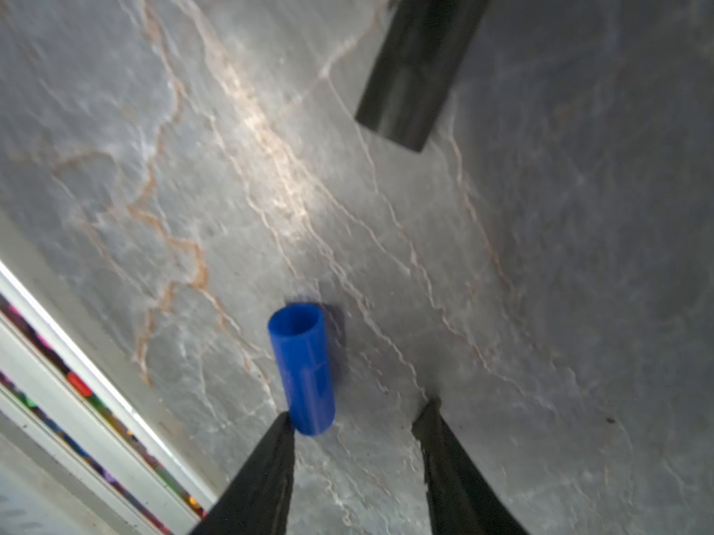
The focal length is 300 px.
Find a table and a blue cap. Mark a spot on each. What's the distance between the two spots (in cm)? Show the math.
Table: at (574, 277), depth ≈ 7.1 cm
Blue cap: at (301, 366), depth ≈ 7.7 cm
Difference in the image plane ≈ 6.9 cm
Depth difference = 7.7 - 7.1 = 0.6 cm
Straight-line distance = √(difference in the image plane² + depth difference²) = √(6.9² + 0.6²) = 6.9 cm
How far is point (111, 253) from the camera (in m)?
0.08
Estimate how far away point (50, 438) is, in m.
0.13
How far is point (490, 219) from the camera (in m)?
0.07
